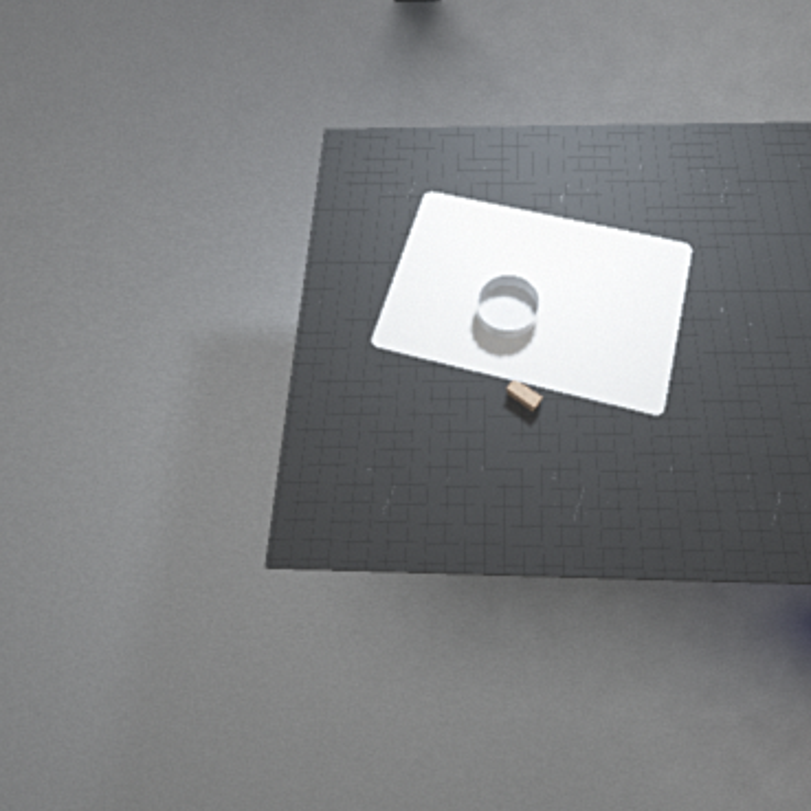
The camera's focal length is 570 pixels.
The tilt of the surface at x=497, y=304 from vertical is 89°.
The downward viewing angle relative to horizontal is 69°.
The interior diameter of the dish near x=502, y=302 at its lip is 13.5 centimetres.
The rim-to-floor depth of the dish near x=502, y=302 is 4.3 centimetres.
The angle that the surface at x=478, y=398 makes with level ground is 0°.
